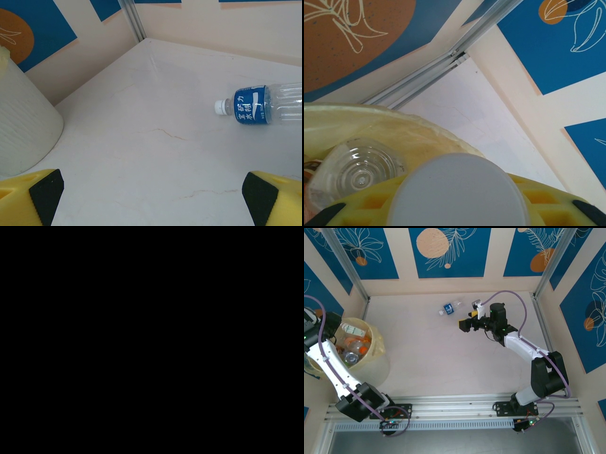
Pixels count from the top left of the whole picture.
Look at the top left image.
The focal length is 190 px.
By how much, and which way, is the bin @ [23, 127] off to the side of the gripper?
About 29.9 cm to the left.
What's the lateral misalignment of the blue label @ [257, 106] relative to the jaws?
Something like 16.9 cm to the right.
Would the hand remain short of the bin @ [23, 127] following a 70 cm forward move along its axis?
no
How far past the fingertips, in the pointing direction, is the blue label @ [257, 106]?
20.2 cm in the pointing direction.
